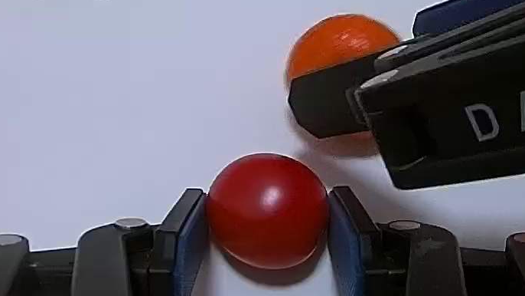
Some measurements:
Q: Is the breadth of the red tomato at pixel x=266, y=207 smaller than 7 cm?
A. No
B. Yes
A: B. Yes
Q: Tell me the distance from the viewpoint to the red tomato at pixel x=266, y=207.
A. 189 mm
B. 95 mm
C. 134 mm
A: C. 134 mm
